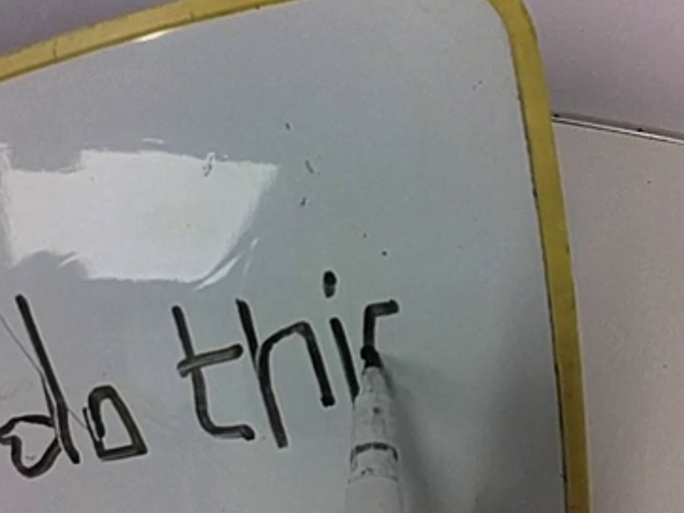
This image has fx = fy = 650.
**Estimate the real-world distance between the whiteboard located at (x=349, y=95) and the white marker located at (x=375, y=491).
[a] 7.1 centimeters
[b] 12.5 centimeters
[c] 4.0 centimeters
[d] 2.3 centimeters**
[a]

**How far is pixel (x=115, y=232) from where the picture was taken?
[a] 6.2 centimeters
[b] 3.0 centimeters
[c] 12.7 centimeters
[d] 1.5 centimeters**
[c]

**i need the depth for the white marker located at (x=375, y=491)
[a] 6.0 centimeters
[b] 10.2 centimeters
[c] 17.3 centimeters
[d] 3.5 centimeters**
[b]

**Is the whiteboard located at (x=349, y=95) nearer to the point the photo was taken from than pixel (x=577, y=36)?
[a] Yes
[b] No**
[a]

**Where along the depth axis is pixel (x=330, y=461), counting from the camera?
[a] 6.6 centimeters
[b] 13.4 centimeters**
[b]

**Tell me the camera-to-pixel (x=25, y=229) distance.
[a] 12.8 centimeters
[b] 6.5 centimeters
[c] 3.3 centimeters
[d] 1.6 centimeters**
[a]

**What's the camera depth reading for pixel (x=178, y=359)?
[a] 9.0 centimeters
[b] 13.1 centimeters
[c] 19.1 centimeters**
[b]

